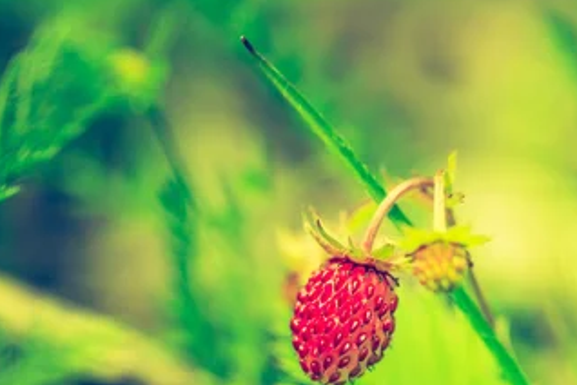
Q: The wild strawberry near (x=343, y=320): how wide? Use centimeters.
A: 1 centimeter
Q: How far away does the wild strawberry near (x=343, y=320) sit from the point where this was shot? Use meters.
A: 0.12 meters
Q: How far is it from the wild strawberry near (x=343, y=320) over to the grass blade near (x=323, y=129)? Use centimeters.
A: 2 centimeters
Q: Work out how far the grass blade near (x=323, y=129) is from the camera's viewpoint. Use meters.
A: 0.11 meters
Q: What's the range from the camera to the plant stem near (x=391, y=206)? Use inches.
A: 5 inches
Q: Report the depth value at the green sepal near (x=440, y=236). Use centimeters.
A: 11 centimeters
